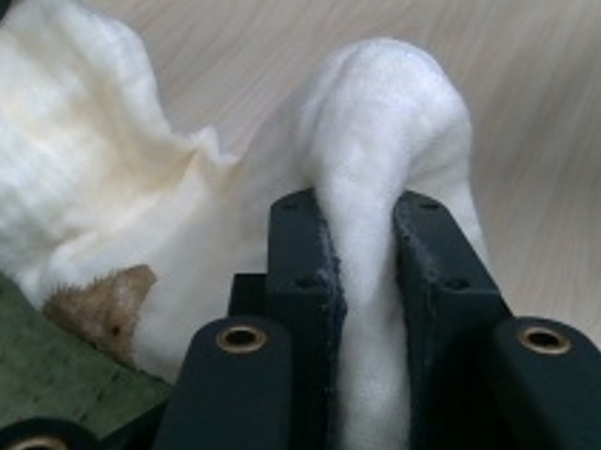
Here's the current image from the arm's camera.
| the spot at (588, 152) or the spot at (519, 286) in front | the spot at (519, 286) |
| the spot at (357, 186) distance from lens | 9.8 centimeters |
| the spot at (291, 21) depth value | 44.9 centimeters |
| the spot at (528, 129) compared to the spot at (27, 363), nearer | the spot at (27, 363) |
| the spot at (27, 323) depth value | 30.3 centimeters |
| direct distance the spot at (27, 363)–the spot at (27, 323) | 2.1 centimeters |
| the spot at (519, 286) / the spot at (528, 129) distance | 12.0 centimeters |
